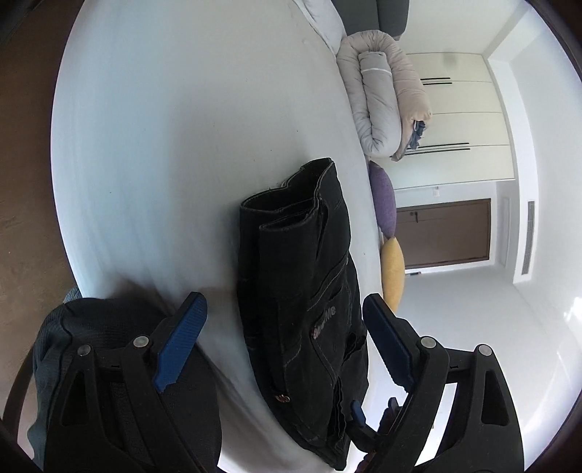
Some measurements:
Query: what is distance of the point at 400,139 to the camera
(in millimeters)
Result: 1036
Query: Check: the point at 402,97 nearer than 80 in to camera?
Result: yep
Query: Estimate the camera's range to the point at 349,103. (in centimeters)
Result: 92.5
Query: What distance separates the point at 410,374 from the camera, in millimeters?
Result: 60
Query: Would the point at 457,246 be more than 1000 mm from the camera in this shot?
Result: yep
